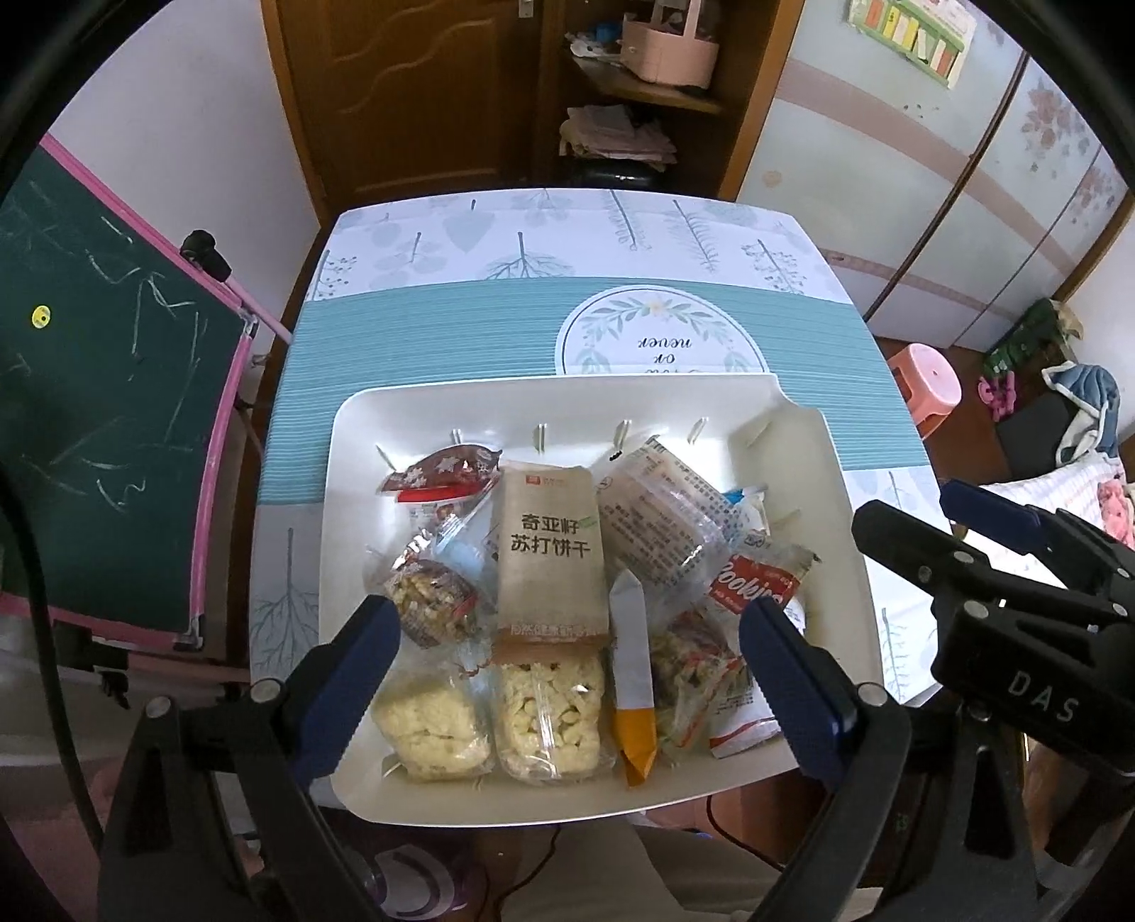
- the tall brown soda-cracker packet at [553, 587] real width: 5.7 centimeters
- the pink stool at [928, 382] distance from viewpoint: 89.4 centimeters
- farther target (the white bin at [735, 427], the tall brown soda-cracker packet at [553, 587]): the white bin
